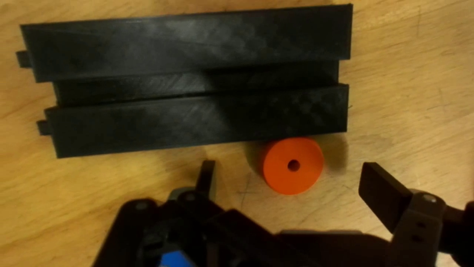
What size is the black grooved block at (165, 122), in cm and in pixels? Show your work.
Physical size ≈ 15.0 cm
Opposite edges: (51, 132), (347, 107)
Size in the image = √((347 − 51)² + (132 − 107)²) = 297 px
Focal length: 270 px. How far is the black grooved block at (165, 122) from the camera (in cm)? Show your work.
Distance = focal length × physical size / size in the image = 270 × 15.0 / 297 = 13.6 cm
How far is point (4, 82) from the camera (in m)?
0.138
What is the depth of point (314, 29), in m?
0.129
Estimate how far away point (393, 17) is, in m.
0.145
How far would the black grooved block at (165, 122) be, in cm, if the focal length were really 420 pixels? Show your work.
Distance = focal length × physical size / size in the image = 420 × 15.0 / 297 = 21.2 cm
